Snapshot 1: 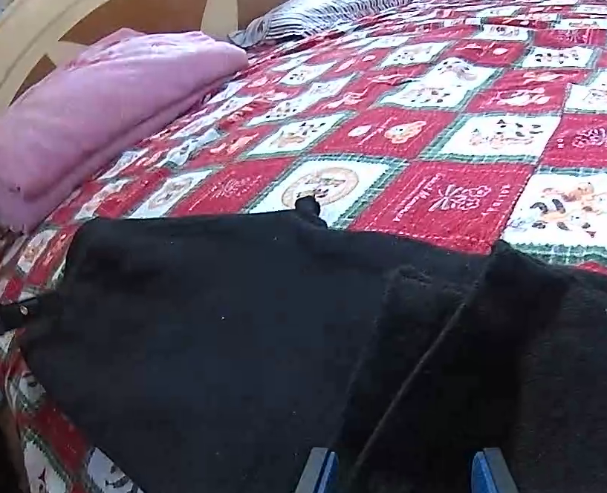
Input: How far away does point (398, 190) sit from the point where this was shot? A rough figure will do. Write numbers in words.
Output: two hundred seventy-eight millimetres
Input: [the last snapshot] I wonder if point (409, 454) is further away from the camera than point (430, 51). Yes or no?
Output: no
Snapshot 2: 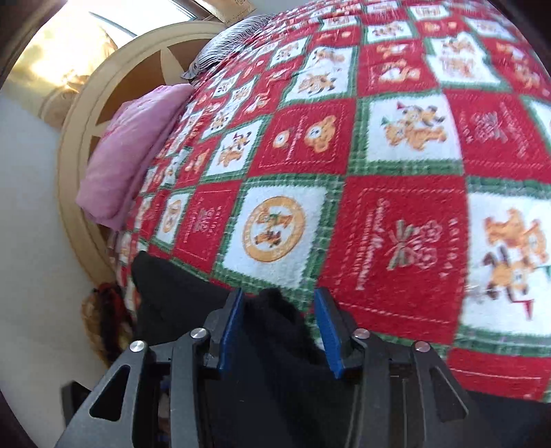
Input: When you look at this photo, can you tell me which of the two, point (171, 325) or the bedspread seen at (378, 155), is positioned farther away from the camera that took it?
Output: point (171, 325)
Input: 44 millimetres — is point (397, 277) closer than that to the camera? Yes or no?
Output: no
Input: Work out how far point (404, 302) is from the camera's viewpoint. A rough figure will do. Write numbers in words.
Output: ninety millimetres
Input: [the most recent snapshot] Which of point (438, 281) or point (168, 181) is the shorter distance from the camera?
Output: point (438, 281)
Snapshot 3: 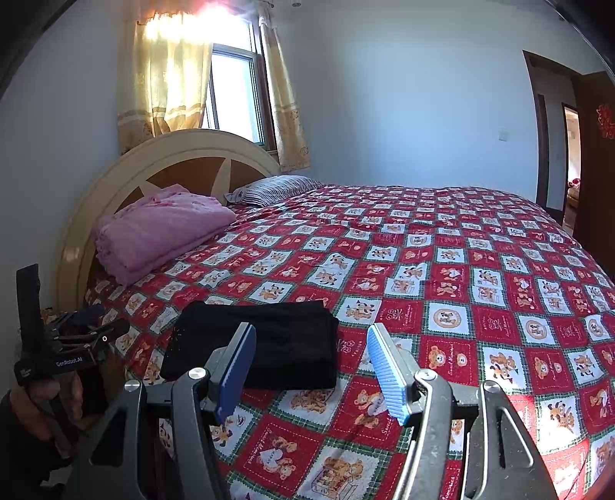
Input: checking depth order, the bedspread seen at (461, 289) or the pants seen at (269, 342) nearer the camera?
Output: the pants
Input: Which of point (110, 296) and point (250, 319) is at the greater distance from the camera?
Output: point (110, 296)
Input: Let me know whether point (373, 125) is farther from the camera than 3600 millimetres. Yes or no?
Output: no
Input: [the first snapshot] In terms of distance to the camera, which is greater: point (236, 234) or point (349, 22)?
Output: point (349, 22)
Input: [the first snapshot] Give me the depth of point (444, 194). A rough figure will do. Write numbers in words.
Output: two hundred fifty-seven millimetres
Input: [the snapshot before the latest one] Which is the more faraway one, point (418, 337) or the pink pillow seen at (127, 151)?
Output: the pink pillow seen at (127, 151)
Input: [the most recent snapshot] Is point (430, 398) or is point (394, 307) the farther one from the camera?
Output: point (394, 307)
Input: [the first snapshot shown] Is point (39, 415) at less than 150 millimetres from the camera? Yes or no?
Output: no
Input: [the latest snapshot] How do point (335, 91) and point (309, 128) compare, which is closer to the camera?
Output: point (335, 91)
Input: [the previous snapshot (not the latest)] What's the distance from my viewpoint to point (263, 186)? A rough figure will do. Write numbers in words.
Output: one hundred seventy-three millimetres
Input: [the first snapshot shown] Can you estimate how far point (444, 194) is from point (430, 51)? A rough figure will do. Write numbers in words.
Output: three hundred eighty-six millimetres
